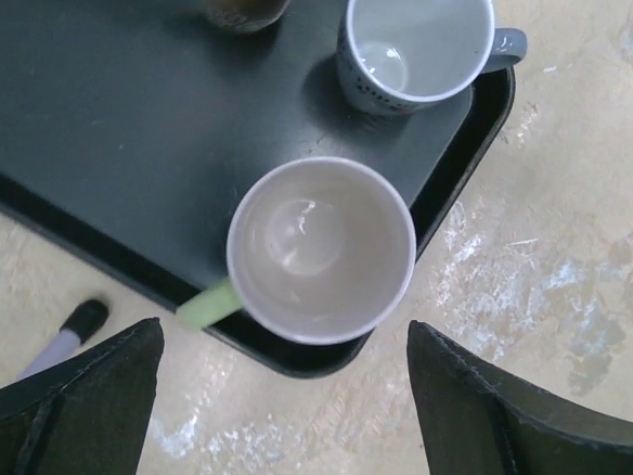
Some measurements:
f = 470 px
fingers to the black tray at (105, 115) forward along the approach axis (m) ... 0.170
fingers to the brown mug forward along the approach axis (m) ... 0.169
sideways alignment to the brown mug (m; use signs: + is right) ... -0.022
